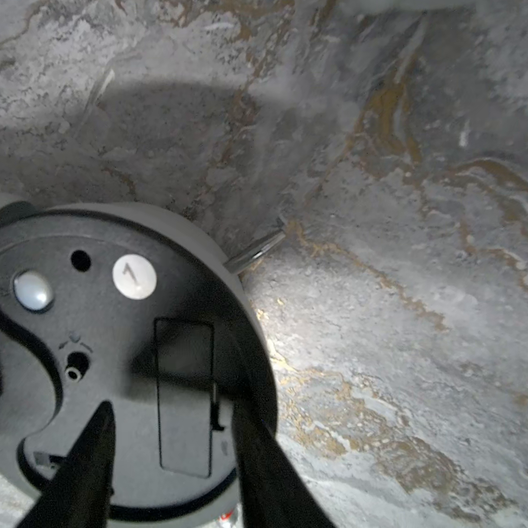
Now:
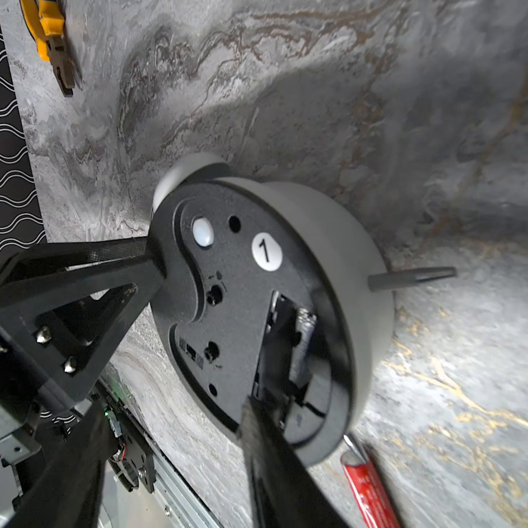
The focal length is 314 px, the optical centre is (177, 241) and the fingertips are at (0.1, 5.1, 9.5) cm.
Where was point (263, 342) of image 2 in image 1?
[158, 387]
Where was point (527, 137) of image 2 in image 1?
[353, 165]
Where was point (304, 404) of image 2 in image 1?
[222, 427]
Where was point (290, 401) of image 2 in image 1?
[211, 430]
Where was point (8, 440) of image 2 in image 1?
out of view
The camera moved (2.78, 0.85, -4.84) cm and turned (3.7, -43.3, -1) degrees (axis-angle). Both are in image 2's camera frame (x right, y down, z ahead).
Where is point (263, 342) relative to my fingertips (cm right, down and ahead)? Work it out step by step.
In image 1: (158, 387)
Lens distortion: small
With the camera's turn undone = (158, 387) rotated by (-3.7, 43.3, 1) degrees = (440, 465)
Shift in x = 440 - 263 = 177 px
Pixels from centre = 440 - 177 = 263 px
Depth = (focal length * move right - pixels from centre * move ahead) / shift = (314 * 2.78 - 263 * (-4.84)) / 177 = (872.92 - (-1272.92)) / 177 = 2145.84 / 177 = 12.1 cm
Right of the camera ~ 3.3 cm
Down from the camera ~ 3.6 cm
Offset = (right, down, depth) - fingertips = (3.3, 3.6, 12.1) - (0.1, 5.1, 9.5) = (3.2, -1.5, 2.6) cm
Between the fingers? no
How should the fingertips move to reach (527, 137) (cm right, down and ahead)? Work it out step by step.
In image 1: (353, 165)
Lens distortion: small
With the camera's turn undone = (353, 165) rotated by (-3.7, 43.3, 1) degrees = (1154, 81)
Shift in x = 1154 - 527 = 627 px
Pixels from centre = 1154 - 177 = 977 px
Depth = (focal length * move right - pixels from centre * move ahead) / shift = (314 * 2.78 - 977 * (-4.84)) / 627 = (872.92 - (-4728.68)) / 627 = 5601.6 / 627 = 8.9 cm
Right of the camera ~ 10.0 cm
Down from the camera ~ -2.8 cm
Offset = (right, down, depth) - fingertips = (10.0, -2.8, 8.9) - (0.1, 5.1, 9.5) = (9.9, -7.9, -0.6) cm
Between the fingers? no
